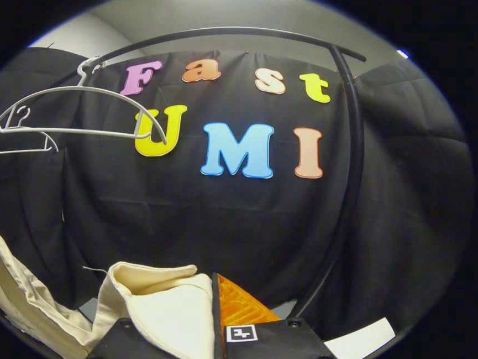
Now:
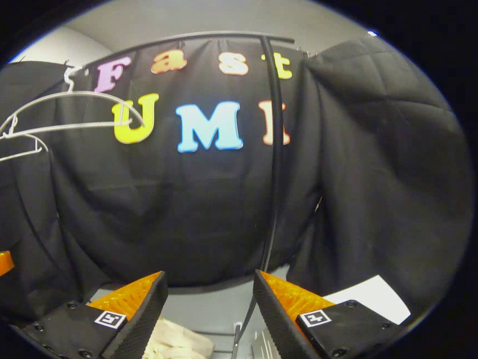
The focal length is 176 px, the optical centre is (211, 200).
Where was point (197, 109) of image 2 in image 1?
[226, 128]
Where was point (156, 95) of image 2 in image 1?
[184, 107]
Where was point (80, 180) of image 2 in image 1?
[91, 187]
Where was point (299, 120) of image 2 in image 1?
[334, 151]
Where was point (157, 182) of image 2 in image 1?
[174, 203]
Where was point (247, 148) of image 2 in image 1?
[277, 179]
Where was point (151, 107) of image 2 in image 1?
[177, 119]
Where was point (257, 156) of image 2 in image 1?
[285, 189]
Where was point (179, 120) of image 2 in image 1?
[206, 138]
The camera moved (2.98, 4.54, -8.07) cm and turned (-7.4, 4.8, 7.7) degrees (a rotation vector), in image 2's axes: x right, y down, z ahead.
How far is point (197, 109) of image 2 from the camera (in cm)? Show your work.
In image 1: (226, 128)
Lens distortion: too large to triangulate
Depth: about 78.7 cm
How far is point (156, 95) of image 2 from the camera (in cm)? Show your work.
In image 1: (184, 107)
Lens distortion: too large to triangulate
Depth: about 74.9 cm
